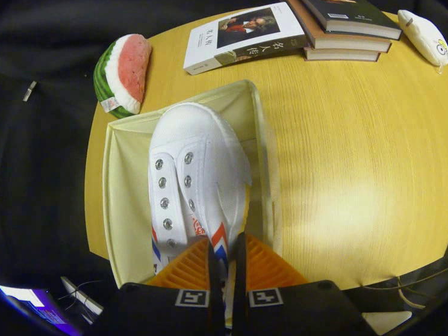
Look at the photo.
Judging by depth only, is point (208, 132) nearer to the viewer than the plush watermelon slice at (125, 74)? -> yes
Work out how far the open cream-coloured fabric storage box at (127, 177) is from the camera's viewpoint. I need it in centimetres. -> 25.3 centimetres
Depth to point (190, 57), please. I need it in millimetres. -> 373 millimetres
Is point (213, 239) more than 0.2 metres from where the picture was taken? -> no
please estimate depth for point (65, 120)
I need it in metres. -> 0.686 metres
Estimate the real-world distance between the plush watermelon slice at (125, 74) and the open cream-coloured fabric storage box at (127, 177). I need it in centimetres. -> 30.8 centimetres
